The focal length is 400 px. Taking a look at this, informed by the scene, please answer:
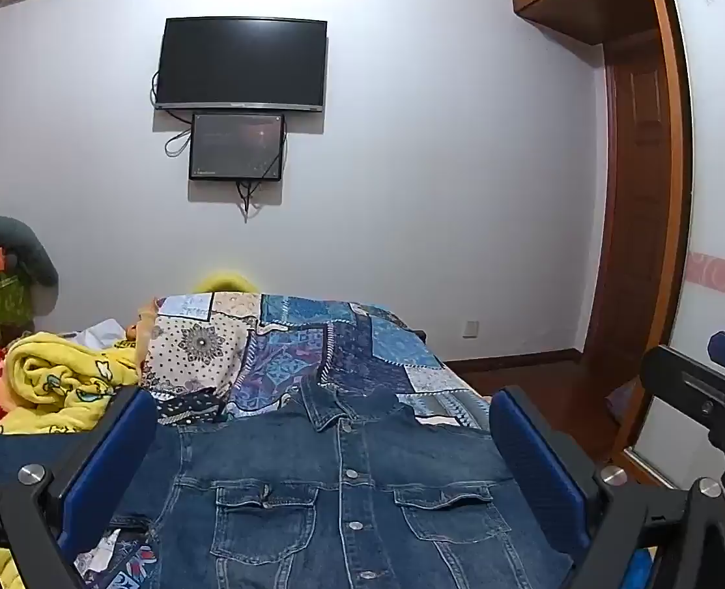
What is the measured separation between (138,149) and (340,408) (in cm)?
147.6

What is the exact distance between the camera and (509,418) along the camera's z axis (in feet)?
0.328

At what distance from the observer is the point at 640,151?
169.6 cm

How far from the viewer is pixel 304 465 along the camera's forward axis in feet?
1.659

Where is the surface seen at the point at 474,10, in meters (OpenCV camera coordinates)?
(0.630, -1.465, 1.648)

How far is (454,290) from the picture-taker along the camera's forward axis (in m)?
2.003

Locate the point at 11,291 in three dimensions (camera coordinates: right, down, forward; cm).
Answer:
(-147.8, 0.8, 121.1)

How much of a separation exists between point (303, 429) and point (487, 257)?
1.653 metres

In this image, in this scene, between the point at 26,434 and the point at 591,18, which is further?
the point at 591,18

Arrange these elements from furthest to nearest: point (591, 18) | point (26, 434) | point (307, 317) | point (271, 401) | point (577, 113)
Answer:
point (577, 113)
point (591, 18)
point (307, 317)
point (271, 401)
point (26, 434)

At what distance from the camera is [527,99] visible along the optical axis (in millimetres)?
1843

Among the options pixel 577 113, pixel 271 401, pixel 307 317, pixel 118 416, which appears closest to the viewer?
pixel 118 416

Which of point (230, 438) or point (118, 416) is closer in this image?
point (118, 416)

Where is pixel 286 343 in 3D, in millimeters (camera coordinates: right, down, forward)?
(-171, 111, 897)

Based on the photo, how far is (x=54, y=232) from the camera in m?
1.412

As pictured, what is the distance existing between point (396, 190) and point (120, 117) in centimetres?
129.9

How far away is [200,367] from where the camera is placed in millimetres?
787

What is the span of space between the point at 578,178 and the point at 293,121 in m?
1.649

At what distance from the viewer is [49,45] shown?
45.89 inches

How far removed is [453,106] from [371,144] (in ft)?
1.551

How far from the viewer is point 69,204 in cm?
140.8

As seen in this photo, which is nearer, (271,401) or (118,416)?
(118,416)

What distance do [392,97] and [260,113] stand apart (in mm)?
608
